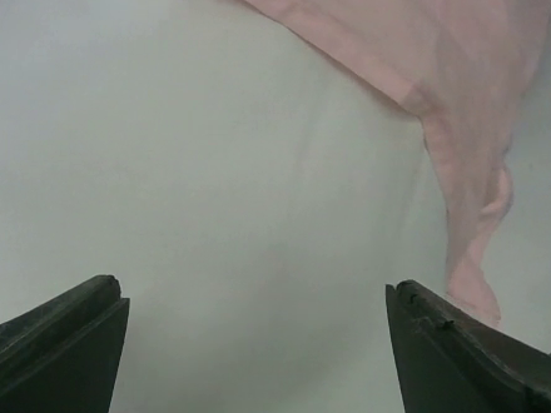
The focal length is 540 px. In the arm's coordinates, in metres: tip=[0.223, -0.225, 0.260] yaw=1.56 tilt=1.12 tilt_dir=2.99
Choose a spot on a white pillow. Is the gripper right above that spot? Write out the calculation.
White pillow: pixel (135, 142)
Where the gripper would land: (218, 303)
Error right in the image ≈ -0.034 m
Error up in the image ≈ 0.060 m
Image right, in the arm's axes = (cos(yaw), sin(yaw)) = (cos(1.56), sin(1.56)) = (0.011, 1.000)
Image up, in the arm's axes = (-sin(yaw), cos(yaw)) = (-1.000, 0.011)
Move = error right × image right + error up × image up = -0.034 × (0.011, 1.000) + 0.060 × (-1.000, 0.011) = (-0.060, -0.033) m
Goal = tip + move = (0.223, -0.225) + (-0.060, -0.033) = (0.163, -0.258) m
Distance to move = √((-0.060)² + (-0.033)²) = 0.068 m
Lined up (within 0.02 m)? 0.068 ≥ 0.02, so no
